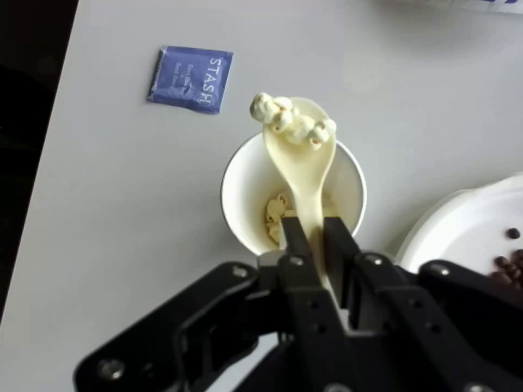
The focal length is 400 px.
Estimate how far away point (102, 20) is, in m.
0.43
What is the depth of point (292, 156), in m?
0.18
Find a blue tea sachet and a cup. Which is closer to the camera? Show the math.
Blue tea sachet: at (189, 83), depth ~ 39.2 cm
Cup: at (252, 180), depth ~ 27.1 cm
Compare the depths: 27.1 < 39.2
Closer to the camera: cup
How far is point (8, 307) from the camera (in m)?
0.39
